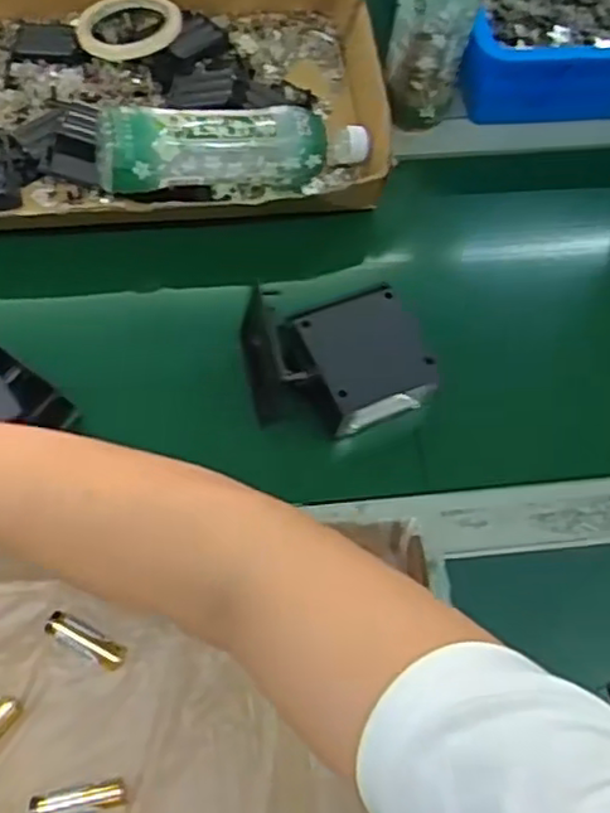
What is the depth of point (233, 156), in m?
0.597
